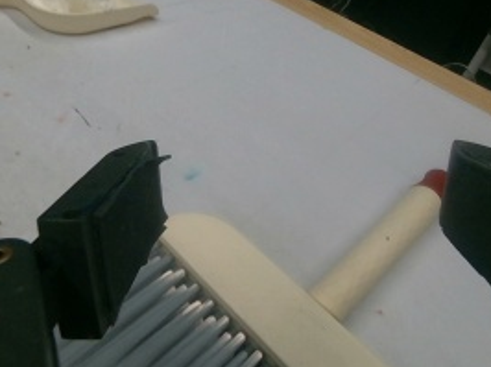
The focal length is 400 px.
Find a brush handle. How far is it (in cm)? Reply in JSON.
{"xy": [340, 290], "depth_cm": 19.3}
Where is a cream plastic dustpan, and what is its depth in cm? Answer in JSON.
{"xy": [71, 2], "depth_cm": 33.9}
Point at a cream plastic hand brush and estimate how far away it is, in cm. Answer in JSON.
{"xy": [218, 316], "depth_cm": 17.1}
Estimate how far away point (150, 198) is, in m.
0.088
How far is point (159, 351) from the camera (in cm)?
15.3
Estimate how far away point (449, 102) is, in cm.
38.3
